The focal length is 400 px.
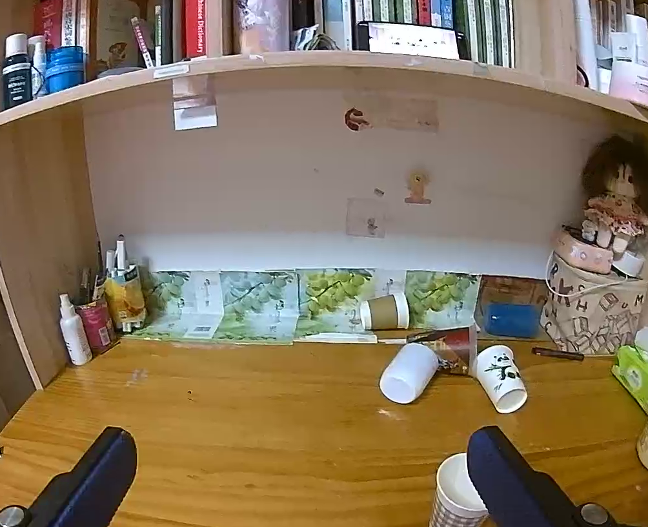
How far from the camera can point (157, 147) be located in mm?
671

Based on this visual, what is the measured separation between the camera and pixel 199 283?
762mm

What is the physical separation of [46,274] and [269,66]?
50.4cm

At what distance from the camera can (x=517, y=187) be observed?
2.223ft

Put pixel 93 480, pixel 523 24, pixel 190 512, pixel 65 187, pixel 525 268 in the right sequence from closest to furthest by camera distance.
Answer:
pixel 93 480 < pixel 190 512 < pixel 523 24 < pixel 65 187 < pixel 525 268

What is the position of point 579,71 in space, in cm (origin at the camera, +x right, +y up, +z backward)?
(30.5, 24.0, -36.1)

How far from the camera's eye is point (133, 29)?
0.503 meters

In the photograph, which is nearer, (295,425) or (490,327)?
(295,425)

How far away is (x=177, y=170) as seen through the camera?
2.252ft

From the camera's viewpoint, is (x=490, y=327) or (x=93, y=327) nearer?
(x=93, y=327)

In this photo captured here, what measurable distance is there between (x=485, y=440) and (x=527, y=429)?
0.476 meters

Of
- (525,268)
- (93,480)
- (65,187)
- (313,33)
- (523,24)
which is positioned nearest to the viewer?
(93,480)

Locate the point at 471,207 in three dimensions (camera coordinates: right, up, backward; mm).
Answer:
(272, 108, -695)

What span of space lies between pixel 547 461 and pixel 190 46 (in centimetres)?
72.7

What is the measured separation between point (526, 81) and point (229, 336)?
2.037ft

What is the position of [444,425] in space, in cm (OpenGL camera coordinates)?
(16.6, -21.4, -48.6)

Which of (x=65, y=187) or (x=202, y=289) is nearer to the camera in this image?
(x=65, y=187)

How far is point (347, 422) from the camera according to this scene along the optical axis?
0.496 meters

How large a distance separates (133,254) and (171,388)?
0.325 m

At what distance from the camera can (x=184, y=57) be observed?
473mm

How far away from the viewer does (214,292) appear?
0.767m

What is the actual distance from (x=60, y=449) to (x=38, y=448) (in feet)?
0.131

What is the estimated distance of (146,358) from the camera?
631mm
